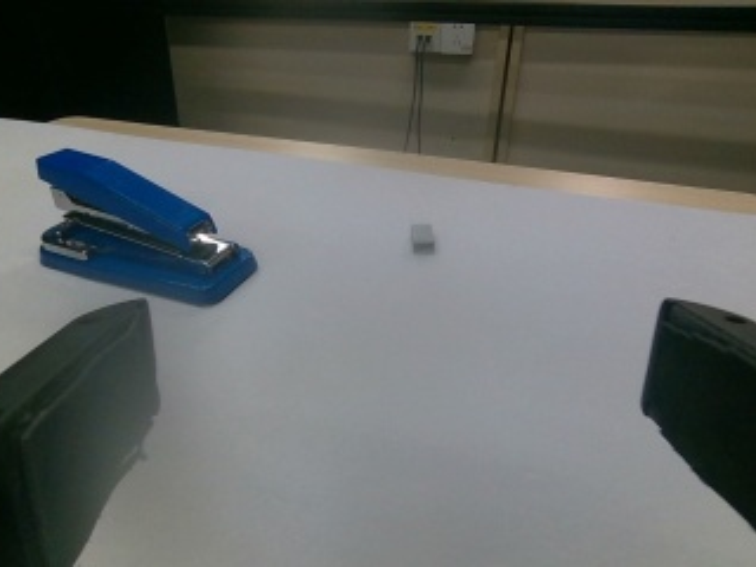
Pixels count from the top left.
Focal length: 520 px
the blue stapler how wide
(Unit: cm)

5.9cm

